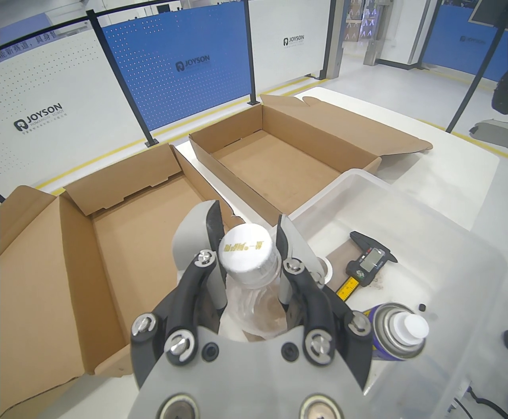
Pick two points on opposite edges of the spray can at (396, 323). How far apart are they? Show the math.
Actual size ≈ 4.4 cm
Opposite edges: (392, 302), (404, 360)
Apparent size = √((404 − 392)² + (360 − 302)²) = 59 px
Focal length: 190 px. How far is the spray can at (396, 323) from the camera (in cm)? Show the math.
Distance from the camera = focal length × actual size ÷ apparent size = 190 × 4.4 ÷ 59 = 14.2 cm
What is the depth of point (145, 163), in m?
0.375
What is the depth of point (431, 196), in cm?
34.7
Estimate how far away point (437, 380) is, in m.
0.143
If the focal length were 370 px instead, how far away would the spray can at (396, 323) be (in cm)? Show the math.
Distance from the camera = focal length × actual size ÷ apparent size = 370 × 4.4 ÷ 59 = 27.6 cm
